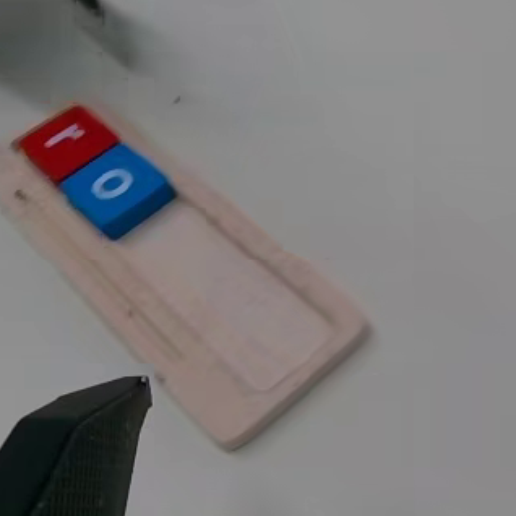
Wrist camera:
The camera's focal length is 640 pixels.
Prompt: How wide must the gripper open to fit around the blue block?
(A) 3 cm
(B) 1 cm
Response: A

